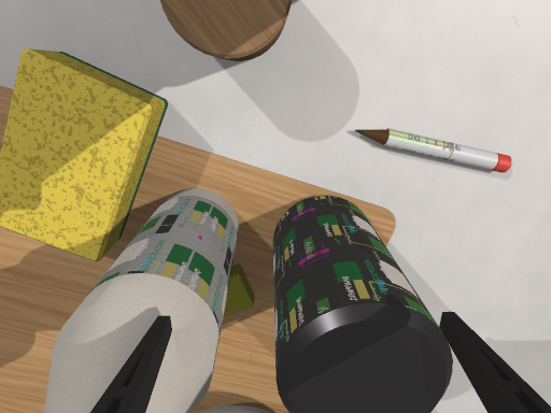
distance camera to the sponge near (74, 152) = 0.188 meters
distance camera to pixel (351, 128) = 0.221 meters
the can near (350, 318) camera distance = 0.123 meters
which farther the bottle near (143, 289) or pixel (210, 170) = Pixel (210, 170)
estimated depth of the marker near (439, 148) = 0.216 meters
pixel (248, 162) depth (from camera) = 0.228 meters
